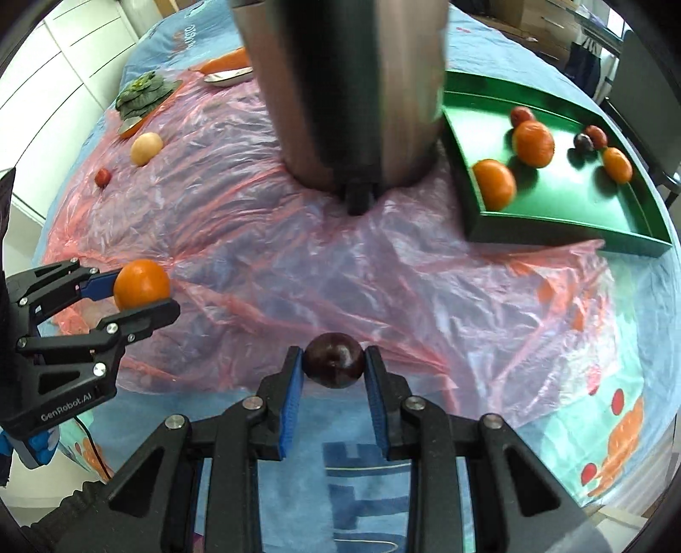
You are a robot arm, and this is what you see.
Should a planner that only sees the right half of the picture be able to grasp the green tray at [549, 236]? yes
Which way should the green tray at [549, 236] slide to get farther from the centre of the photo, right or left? right
